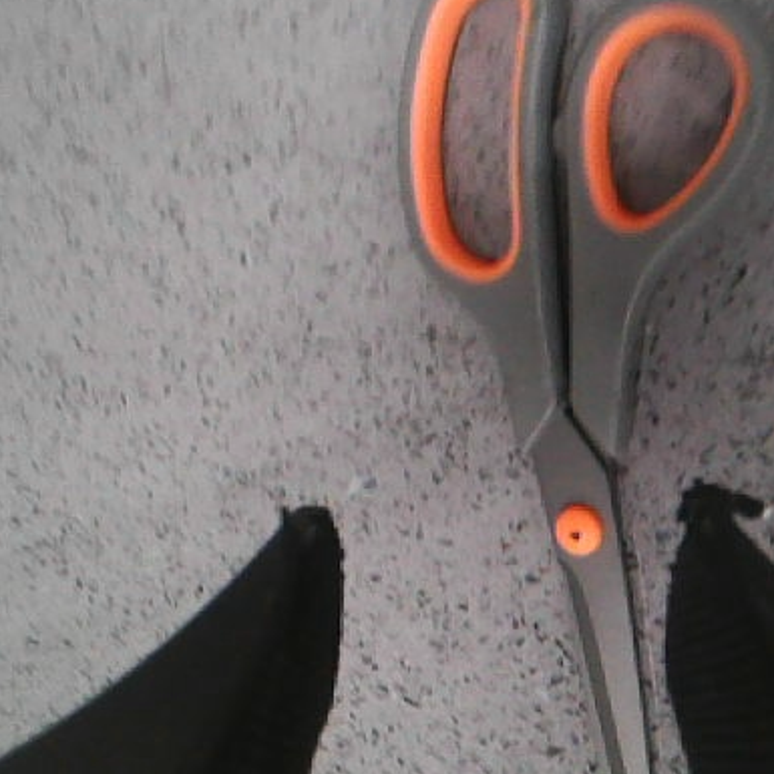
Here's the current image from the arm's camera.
Please report the left/right offset of the scissors from the gripper. Best guess: 1.2 cm to the right.
Determine the axial distance between the fingertips and the scissors. Roughly 9.2 cm.
